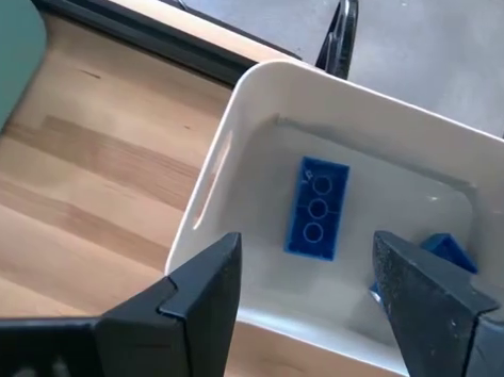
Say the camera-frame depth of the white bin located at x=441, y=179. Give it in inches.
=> 10.2 in
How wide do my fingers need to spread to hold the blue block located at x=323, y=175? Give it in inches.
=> 1.3 in
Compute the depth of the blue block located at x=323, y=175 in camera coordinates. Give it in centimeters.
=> 24.0 cm
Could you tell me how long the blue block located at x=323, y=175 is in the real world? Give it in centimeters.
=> 6.6 cm
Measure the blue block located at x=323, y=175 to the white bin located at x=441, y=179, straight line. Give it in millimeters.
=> 93 mm
